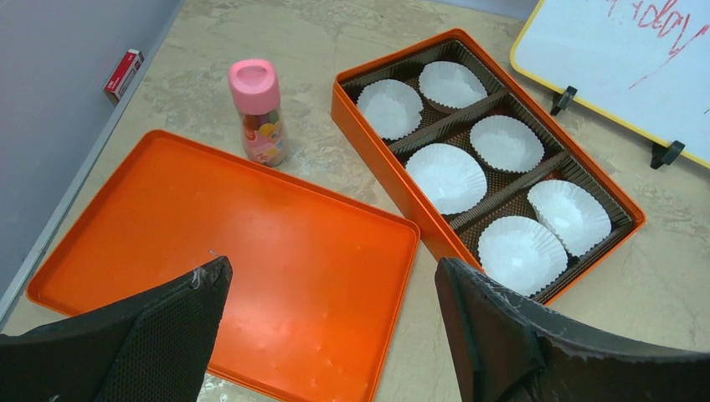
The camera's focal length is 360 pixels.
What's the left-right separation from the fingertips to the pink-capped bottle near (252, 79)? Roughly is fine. 8 centimeters left
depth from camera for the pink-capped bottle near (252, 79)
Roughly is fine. 30 centimeters
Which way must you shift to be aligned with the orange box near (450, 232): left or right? right
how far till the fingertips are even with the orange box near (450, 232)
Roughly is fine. 13 centimeters
